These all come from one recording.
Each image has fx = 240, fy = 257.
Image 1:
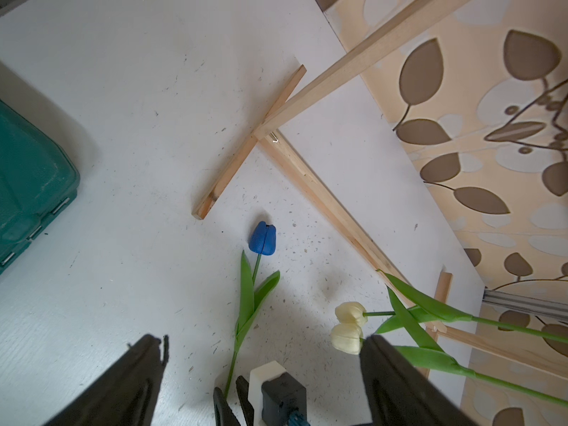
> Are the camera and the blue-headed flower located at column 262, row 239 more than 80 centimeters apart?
no
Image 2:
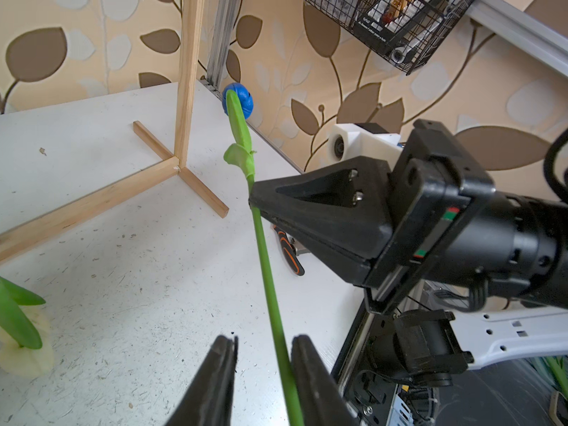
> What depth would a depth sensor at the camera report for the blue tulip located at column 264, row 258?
approximately 13.4 centimeters
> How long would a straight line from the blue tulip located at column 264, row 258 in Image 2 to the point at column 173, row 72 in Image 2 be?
approximately 70.6 centimeters
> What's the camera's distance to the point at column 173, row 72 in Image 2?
approximately 63.8 centimeters
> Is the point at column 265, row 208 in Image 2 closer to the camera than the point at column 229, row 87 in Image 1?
yes
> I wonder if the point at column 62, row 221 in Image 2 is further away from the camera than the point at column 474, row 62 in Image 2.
no
